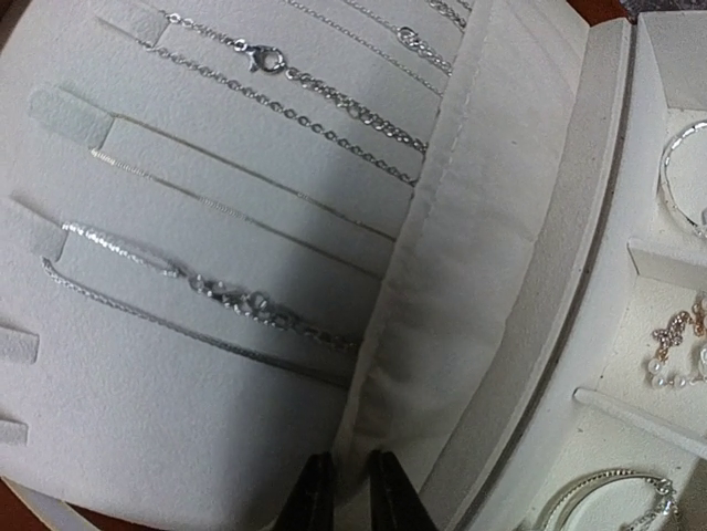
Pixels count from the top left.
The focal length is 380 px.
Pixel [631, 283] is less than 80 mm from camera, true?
no

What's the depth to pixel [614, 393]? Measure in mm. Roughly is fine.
115

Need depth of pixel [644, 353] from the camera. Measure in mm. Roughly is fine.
111

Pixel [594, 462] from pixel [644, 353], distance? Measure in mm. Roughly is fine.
46

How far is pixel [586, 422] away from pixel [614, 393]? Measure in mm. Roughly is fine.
16

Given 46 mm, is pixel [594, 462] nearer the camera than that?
no

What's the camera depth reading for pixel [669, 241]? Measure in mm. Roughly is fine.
112

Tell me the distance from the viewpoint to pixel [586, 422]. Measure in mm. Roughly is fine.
120

